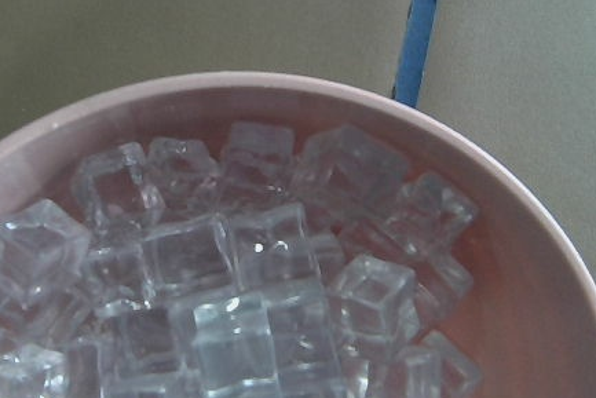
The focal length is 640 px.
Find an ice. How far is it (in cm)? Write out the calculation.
Location: (30, 249)
Edges: (1, 288), (62, 211)
Span in the image = √((62 - 1)² + (288 - 211)²) = 98 px
Real span ≈ 2.8 cm
Depth = focal length · real span / span in the image = 640 · 2.8 / 98 = 18.3 cm
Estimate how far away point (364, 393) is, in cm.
19.7
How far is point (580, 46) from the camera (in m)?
0.254
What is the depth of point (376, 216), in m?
0.190
